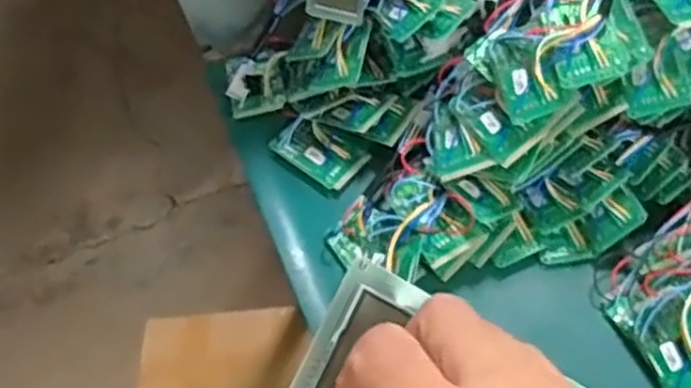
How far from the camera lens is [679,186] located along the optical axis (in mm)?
584

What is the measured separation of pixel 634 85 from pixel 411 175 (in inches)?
7.62

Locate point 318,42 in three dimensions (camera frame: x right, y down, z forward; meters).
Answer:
(-0.022, -0.130, 0.639)

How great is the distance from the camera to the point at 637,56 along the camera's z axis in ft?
1.761

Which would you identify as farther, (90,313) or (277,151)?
(90,313)

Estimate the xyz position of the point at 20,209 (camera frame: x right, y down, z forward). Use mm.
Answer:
(-724, 32, 1759)

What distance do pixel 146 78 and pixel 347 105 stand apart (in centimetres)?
109.1

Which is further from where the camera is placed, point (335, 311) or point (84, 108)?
point (84, 108)

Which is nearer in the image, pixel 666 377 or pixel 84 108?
pixel 666 377

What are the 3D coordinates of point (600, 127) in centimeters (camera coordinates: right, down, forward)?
(20.6, -5.4, 58.3)

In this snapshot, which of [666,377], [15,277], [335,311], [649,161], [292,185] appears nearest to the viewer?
[335,311]

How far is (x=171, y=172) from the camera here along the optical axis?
1.622 m

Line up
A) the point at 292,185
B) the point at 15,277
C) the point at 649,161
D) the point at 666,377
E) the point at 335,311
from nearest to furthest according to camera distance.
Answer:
the point at 335,311, the point at 666,377, the point at 649,161, the point at 292,185, the point at 15,277

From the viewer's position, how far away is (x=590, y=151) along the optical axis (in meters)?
0.569

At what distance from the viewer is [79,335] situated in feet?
5.200

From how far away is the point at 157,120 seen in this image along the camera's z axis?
5.371 ft

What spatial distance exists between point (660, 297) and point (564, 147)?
134mm

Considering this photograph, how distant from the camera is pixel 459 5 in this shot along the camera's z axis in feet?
1.972

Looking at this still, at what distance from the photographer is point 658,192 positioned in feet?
1.936

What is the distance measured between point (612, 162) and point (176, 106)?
3.906 ft

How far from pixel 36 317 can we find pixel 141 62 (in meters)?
0.566

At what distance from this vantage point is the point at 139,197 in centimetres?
162.6

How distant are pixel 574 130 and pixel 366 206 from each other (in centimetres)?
18.1
